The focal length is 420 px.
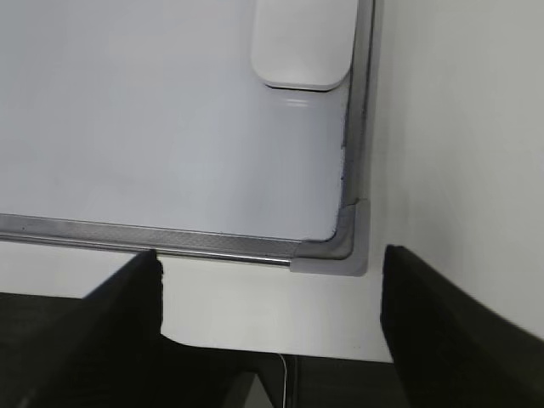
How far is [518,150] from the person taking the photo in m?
0.267

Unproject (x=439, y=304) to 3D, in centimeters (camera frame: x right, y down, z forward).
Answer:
(3.4, 2.4, 8.6)

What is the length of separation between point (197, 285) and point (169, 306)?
0.076 ft

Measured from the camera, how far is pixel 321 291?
26.9 cm

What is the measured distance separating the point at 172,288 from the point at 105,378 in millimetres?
199

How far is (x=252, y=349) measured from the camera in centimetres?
27.0

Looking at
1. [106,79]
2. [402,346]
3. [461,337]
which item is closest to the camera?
[461,337]

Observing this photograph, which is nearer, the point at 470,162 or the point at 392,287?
the point at 392,287

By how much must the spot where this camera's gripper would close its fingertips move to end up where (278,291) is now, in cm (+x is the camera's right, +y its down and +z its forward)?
(0.4, 4.1, 15.0)

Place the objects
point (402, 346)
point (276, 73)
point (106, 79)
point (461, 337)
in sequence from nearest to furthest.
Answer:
point (461, 337) → point (402, 346) → point (276, 73) → point (106, 79)

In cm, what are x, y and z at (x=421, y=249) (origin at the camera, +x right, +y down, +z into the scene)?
(9.3, 3.9, 26.6)

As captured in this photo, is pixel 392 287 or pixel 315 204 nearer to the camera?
pixel 392 287

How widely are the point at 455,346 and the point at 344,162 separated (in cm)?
19.5

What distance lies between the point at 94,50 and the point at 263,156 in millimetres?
145

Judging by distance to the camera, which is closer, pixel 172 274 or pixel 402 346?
pixel 402 346

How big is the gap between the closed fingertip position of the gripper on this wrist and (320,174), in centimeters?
15.6

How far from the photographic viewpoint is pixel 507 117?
0.270 m

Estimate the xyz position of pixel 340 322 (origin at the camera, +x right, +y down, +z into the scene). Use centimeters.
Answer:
(4.2, 8.5, 26.5)

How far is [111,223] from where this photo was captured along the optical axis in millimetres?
281

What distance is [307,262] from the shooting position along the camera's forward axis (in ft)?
0.842

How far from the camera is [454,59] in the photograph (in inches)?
10.94

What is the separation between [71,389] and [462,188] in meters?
0.253

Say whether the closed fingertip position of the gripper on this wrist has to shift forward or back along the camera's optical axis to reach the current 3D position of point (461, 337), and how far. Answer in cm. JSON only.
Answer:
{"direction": "back", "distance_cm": 4.6}

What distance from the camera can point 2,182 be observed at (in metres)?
0.293

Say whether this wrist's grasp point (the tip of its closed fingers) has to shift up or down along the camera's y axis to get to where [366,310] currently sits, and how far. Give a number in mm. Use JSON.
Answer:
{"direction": "down", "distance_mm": 52}

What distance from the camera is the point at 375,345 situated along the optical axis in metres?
0.261

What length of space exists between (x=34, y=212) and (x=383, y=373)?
0.853 feet
